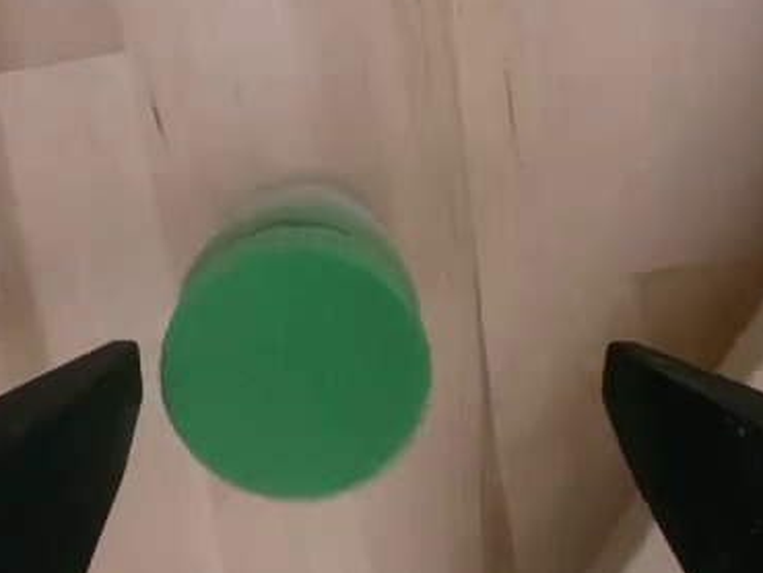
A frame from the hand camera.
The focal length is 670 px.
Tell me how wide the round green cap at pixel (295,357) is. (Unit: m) Close to 0.041 meters.
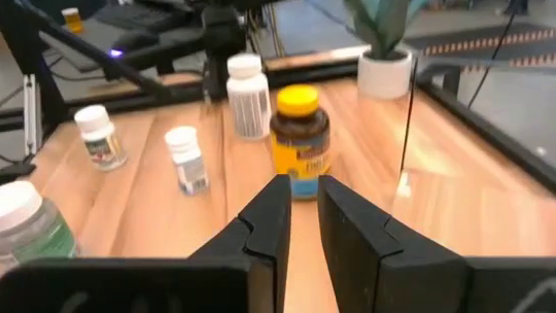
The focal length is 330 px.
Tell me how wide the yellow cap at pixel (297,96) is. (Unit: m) Close to 0.045 meters.
